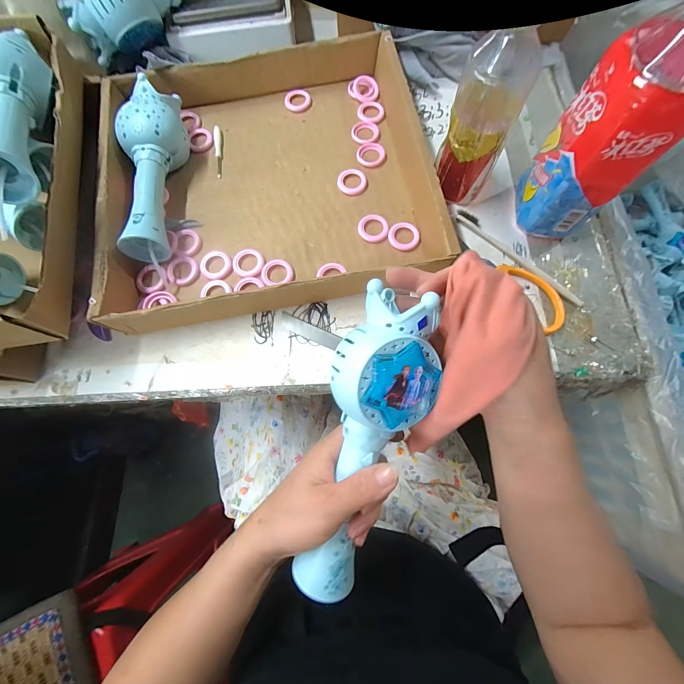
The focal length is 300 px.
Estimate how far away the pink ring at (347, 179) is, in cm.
38.6
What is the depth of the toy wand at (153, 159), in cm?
36.7
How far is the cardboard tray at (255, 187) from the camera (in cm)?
36.8
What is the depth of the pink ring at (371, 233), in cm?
36.7
